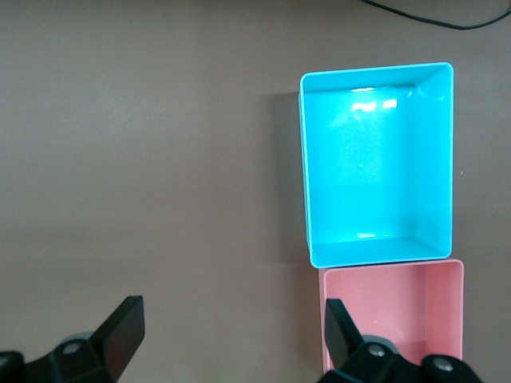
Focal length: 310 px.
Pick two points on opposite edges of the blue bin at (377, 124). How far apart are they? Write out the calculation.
True span ~ 32.4 cm
Edge pixels: (375, 68), (386, 261)
Apparent span = sqrt((386 - 375)**2 + (261 - 68)**2) = 193 px
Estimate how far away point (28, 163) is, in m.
0.603
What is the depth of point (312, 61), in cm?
57.6
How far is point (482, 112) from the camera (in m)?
0.585
